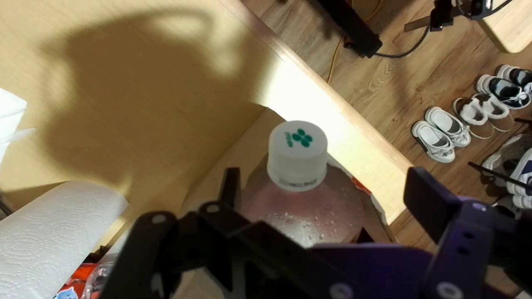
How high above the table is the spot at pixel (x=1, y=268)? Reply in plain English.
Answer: Its height is 235 mm.
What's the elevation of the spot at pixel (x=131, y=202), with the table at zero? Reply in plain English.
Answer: It's 0 mm up.
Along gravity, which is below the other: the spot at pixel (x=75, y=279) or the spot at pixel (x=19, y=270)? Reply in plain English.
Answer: The spot at pixel (x=75, y=279) is lower.
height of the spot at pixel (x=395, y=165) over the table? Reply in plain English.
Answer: Its height is 0 mm.
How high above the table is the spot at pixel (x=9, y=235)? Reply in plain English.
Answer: It's 190 mm up.
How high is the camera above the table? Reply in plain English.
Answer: It's 532 mm up.
